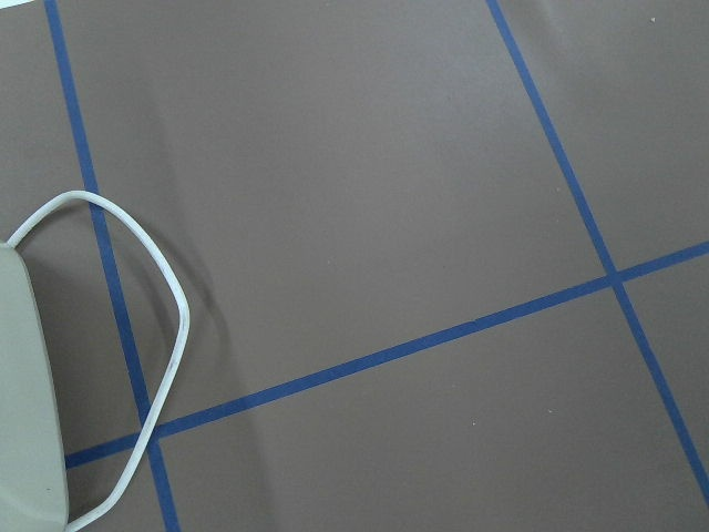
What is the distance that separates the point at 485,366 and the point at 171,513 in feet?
0.87

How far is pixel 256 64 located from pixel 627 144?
0.35 meters

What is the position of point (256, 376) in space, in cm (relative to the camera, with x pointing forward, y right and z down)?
(40.5, -7.7, 8.5)

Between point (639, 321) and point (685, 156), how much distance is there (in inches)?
6.60

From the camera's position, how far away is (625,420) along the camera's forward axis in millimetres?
419

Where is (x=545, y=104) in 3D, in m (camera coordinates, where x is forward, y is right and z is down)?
(0.478, 0.178, -0.152)

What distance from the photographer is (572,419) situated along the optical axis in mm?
415

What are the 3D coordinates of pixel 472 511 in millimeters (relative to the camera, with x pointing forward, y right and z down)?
(394, 91, 187)

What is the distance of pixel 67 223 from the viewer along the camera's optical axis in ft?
1.38

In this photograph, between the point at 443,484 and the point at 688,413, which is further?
the point at 688,413

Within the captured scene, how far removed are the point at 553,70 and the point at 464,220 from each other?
17.7cm

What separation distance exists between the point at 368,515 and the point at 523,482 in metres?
0.12

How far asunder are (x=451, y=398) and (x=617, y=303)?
168 mm

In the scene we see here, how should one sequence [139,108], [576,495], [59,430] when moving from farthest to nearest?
[139,108] > [576,495] > [59,430]

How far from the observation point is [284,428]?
1.306 ft

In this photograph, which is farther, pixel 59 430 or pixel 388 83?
pixel 388 83

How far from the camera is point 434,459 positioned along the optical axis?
15.79 inches

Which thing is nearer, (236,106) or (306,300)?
(306,300)

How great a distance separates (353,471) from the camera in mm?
395

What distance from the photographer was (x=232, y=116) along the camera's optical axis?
1.482 ft

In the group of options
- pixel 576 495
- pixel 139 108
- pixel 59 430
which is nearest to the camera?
pixel 59 430

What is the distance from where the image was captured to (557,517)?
398 millimetres

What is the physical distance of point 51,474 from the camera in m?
0.35
